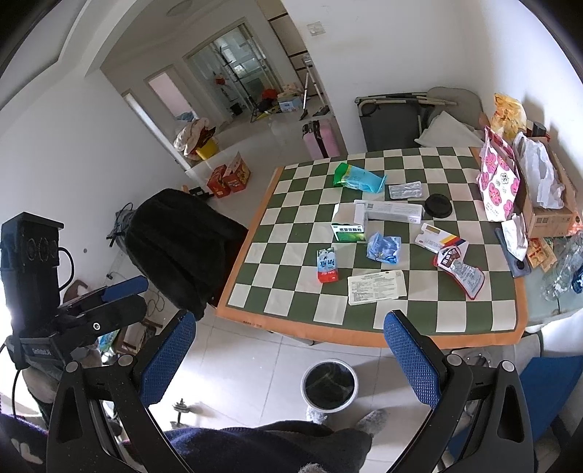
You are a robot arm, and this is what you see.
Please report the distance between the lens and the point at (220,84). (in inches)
Approximately 159.6 in
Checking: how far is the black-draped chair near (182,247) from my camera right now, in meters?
Approximately 1.066 m
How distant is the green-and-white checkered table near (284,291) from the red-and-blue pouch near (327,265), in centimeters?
Approximately 14.1 cm
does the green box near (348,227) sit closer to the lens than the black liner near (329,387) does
Yes
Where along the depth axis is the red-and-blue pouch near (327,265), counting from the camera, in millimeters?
Approximately 571 mm
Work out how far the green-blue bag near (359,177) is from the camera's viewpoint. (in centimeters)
Approximately 70.2 cm
